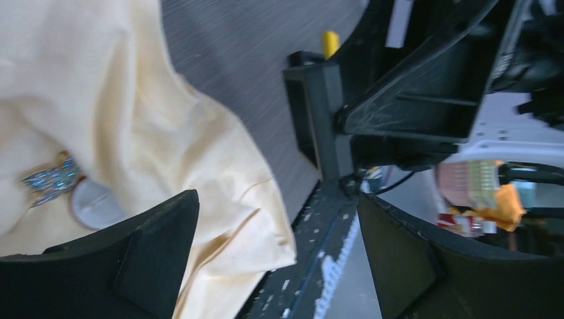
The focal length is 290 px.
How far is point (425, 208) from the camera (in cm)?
78.3
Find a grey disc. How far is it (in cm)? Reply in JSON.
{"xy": [93, 204], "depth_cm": 19.8}
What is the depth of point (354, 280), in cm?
47.0
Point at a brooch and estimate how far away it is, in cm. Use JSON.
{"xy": [50, 181], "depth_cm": 17.7}
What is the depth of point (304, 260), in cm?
38.1
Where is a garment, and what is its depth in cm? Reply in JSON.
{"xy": [99, 100], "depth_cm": 15.4}
